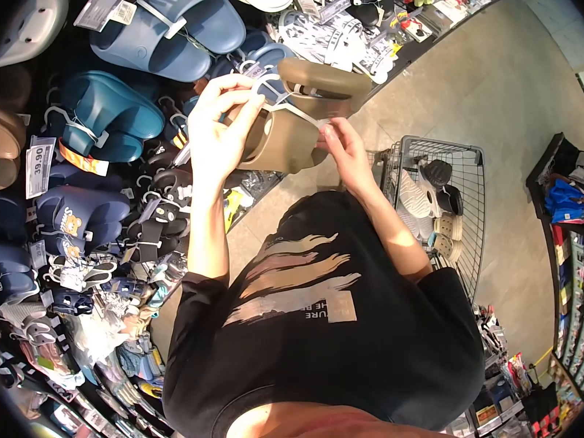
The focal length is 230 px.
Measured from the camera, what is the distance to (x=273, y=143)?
11.98 inches

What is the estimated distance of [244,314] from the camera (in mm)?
263

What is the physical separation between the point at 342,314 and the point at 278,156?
0.230 meters

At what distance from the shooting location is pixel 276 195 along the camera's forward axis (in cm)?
159.2

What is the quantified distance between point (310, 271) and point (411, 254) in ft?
0.646

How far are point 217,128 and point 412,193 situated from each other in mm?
855

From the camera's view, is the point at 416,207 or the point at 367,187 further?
the point at 416,207

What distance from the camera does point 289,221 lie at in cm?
46.7

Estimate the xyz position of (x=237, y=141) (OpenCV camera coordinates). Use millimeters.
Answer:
(-60, -84, 231)

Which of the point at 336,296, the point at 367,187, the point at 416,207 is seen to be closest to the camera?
the point at 336,296

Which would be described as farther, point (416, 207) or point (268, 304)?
point (416, 207)

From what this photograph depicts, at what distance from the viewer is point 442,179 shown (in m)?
0.711

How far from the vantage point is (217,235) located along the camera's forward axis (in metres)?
0.332

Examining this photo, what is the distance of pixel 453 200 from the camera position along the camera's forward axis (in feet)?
2.319

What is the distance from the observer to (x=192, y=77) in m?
0.361

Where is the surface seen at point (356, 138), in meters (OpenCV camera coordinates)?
(0.103, -0.129, 0.336)

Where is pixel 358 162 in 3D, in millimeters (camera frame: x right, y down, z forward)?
(105, -90, 339)

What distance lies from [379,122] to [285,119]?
50.56 inches

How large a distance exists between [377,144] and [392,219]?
3.911ft

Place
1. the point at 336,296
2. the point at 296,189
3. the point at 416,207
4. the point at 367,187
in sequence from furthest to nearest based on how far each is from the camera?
1. the point at 296,189
2. the point at 416,207
3. the point at 367,187
4. the point at 336,296

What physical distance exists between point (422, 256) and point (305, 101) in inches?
13.42

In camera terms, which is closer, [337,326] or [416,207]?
[337,326]

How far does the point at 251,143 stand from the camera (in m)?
0.328
